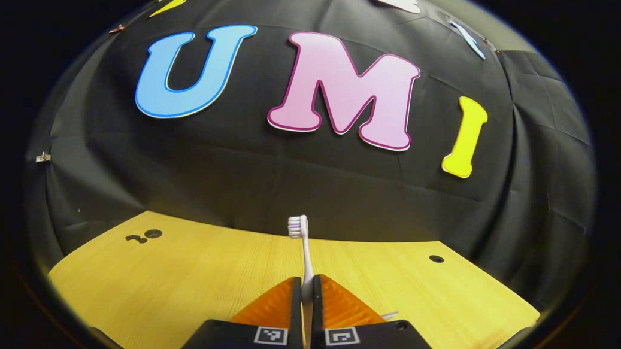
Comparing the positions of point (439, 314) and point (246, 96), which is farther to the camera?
point (246, 96)

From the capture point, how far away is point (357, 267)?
38.7 cm

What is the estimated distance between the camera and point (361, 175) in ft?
1.488

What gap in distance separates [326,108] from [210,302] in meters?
0.478

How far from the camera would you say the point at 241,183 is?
1.429 feet

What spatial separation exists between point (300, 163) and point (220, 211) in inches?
10.03

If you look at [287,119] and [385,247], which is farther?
[385,247]

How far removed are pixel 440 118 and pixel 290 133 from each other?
16.24 inches

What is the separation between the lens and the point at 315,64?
14.37 inches

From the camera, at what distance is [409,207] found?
0.494 m

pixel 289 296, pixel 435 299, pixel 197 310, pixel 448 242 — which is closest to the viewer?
pixel 289 296

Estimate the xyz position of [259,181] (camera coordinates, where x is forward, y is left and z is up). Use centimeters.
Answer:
(43.8, 11.9, -1.8)

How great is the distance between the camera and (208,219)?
46.3cm

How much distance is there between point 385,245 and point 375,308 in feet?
0.955

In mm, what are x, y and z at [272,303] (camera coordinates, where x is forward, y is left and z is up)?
(87, 23, -86)

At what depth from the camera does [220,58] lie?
1.071 feet

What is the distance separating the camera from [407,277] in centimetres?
35.1

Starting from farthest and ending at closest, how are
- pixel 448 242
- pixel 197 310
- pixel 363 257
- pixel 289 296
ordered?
pixel 448 242
pixel 363 257
pixel 197 310
pixel 289 296

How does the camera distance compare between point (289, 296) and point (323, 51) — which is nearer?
point (289, 296)

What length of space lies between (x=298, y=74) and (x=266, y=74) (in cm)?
7.0

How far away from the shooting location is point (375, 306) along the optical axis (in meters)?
0.255

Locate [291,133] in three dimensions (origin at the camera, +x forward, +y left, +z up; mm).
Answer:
(409, 40, 101)

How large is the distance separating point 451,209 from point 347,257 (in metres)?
0.415
